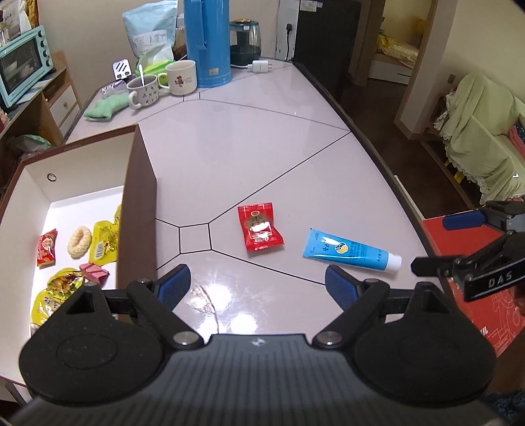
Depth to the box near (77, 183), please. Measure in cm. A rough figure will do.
35 centimeters.
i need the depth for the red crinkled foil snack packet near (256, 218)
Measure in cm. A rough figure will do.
35 centimeters.
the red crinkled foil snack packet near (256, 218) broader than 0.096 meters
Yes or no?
No.
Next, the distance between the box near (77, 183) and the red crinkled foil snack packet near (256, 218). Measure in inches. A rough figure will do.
13 inches.
